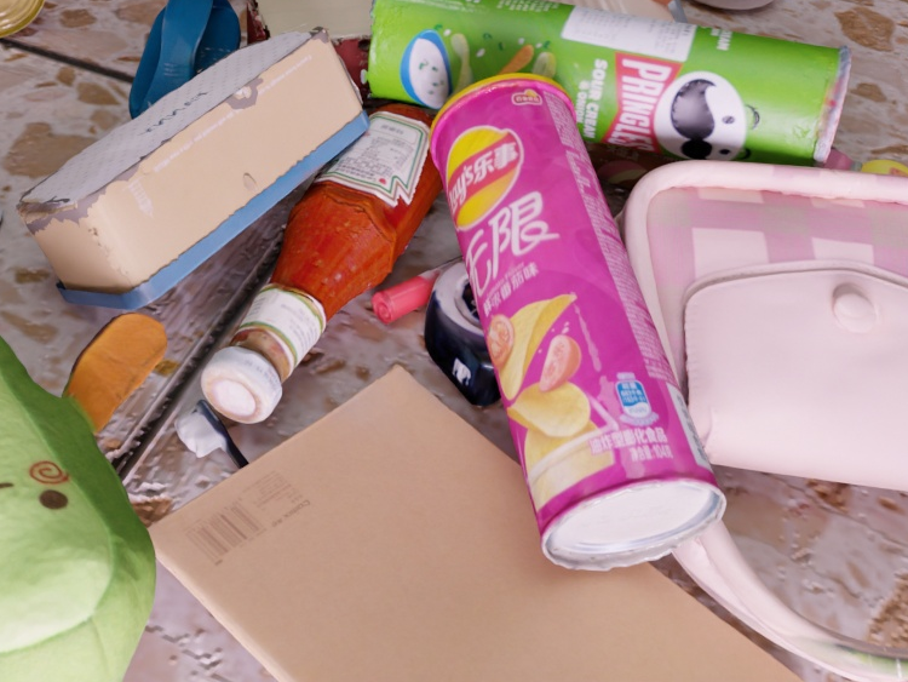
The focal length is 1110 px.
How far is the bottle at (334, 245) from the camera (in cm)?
53.8
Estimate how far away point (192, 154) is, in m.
0.51
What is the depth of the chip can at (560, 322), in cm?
46.9
